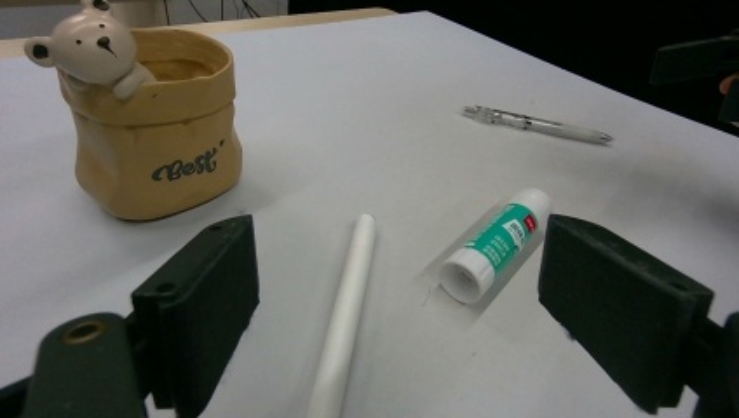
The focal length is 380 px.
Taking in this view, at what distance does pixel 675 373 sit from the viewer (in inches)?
2.52

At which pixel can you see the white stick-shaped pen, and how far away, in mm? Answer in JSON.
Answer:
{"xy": [345, 317], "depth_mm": 172}

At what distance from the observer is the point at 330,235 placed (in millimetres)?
219

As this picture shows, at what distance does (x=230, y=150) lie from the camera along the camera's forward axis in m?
0.214

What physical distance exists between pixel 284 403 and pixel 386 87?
1.033 feet

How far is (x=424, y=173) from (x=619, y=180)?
17.8 centimetres

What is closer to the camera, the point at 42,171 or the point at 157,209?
the point at 157,209

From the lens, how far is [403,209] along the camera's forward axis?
0.247m

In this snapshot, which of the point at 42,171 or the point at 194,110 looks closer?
the point at 194,110

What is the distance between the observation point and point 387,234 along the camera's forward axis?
0.748ft

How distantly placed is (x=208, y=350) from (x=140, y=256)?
0.471 feet

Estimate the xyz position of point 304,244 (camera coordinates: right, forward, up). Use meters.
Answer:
(-0.036, 0.211, -0.020)

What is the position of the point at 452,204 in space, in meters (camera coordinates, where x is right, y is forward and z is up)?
(0.057, 0.260, 0.003)

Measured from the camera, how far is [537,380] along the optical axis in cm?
17.2

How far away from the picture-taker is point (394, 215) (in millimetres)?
241

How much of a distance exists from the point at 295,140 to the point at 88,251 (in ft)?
0.496

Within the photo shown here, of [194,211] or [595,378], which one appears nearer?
[595,378]

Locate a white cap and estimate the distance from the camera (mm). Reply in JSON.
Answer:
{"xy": [532, 202], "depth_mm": 232}

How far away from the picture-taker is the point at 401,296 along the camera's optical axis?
0.195m
